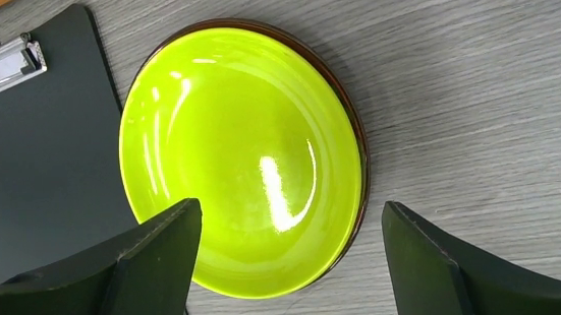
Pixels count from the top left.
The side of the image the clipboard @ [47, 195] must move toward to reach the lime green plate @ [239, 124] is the right.
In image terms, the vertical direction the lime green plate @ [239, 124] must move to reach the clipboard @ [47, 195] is down.
